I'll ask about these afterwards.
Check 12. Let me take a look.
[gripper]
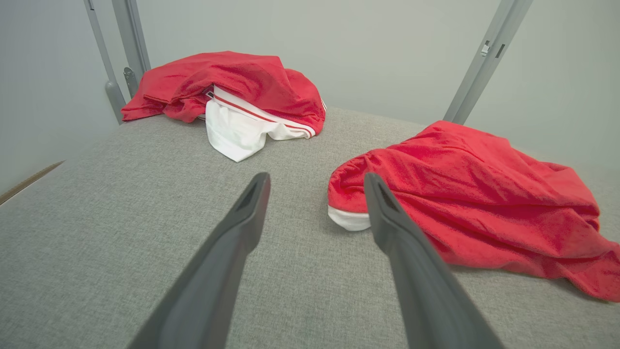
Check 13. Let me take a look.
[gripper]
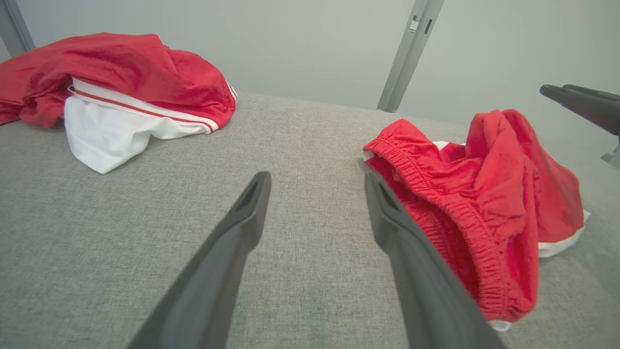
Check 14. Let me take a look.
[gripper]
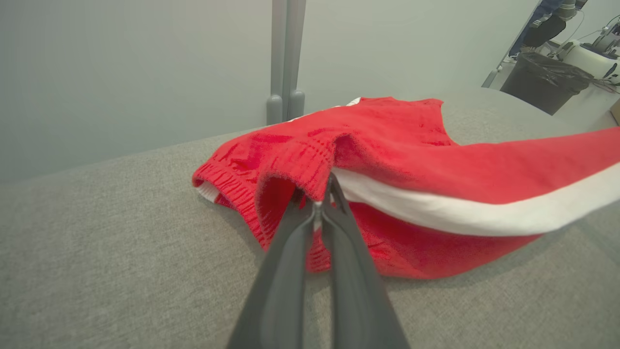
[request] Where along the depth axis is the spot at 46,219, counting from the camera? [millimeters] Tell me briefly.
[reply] Close to 155 mm.
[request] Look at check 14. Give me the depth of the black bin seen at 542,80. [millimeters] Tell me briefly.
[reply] It's roughly 891 mm from the lens.
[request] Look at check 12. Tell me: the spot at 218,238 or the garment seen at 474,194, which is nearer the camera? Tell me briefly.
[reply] The spot at 218,238, by the look of it.
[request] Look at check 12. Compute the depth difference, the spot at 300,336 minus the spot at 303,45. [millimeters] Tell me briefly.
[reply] Close to -505 mm.
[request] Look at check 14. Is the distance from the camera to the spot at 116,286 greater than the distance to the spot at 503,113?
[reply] No.
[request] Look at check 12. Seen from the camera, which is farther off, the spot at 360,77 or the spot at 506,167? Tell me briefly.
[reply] I'd go with the spot at 360,77.
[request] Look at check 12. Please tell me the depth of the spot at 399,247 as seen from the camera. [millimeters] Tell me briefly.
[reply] It's roughly 73 mm from the lens.
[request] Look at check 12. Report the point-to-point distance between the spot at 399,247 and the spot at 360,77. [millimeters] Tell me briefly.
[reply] approx 690 mm
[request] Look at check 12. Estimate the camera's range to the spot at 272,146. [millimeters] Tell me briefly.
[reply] 304 mm or so.
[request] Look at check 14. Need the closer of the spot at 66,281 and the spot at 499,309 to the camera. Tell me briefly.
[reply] Looks like the spot at 66,281.
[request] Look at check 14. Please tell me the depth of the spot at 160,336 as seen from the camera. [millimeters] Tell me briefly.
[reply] Approximately 116 mm.
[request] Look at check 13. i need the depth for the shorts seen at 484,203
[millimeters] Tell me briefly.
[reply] Maybe 158 mm.
